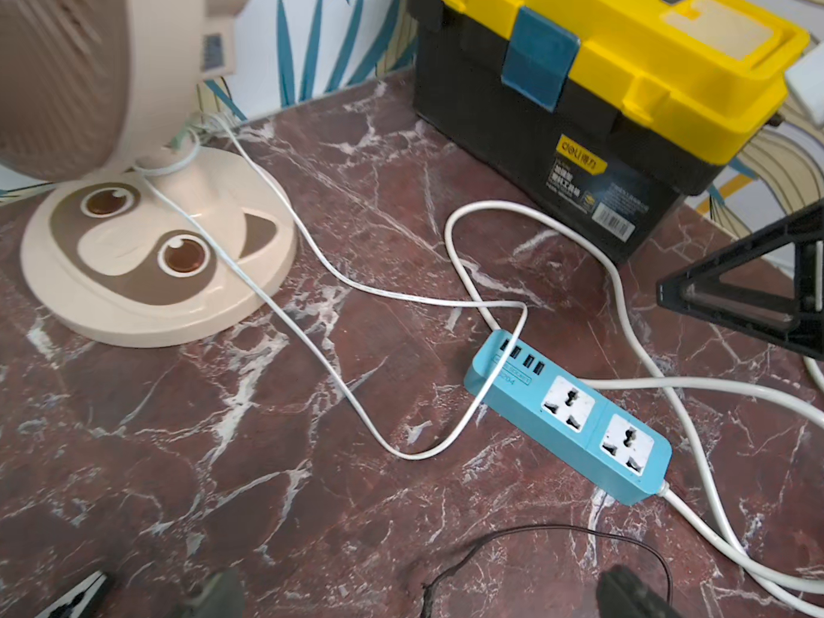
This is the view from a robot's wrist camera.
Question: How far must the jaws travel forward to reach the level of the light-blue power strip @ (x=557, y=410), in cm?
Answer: 19.4 cm

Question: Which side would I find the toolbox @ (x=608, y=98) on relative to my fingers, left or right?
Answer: right

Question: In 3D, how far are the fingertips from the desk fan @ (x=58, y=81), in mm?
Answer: 247 mm

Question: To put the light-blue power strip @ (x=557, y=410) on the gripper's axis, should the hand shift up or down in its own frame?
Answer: down

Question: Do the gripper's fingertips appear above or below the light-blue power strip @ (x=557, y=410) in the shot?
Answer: below

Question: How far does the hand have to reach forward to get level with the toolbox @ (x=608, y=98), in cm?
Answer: 33.0 cm

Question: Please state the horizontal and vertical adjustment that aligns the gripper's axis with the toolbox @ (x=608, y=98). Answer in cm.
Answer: right by 16.0 cm and up by 11.6 cm

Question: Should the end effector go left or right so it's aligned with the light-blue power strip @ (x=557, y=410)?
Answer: right

